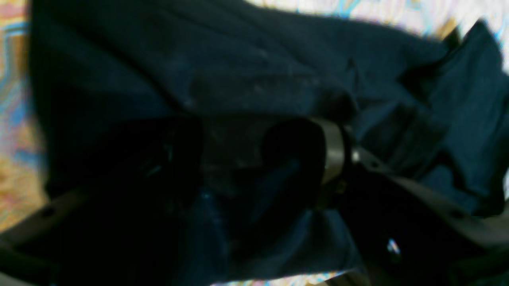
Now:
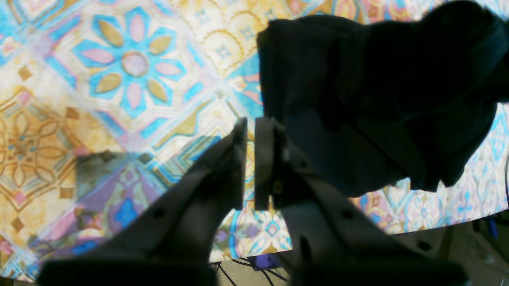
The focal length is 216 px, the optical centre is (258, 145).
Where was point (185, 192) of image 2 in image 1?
on the gripper
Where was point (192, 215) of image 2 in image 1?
on the gripper
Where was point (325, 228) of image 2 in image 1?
on the gripper
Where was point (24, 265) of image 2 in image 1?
out of view
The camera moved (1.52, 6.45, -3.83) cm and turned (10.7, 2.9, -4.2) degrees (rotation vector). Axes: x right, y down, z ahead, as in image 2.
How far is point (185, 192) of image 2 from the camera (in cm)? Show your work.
Match in image 1: it moves with the camera, so can't triangulate
Estimated depth ≈ 7.1 cm
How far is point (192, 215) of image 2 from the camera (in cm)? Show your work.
Match in image 1: it moves with the camera, so can't triangulate
Estimated depth ≈ 6.8 cm
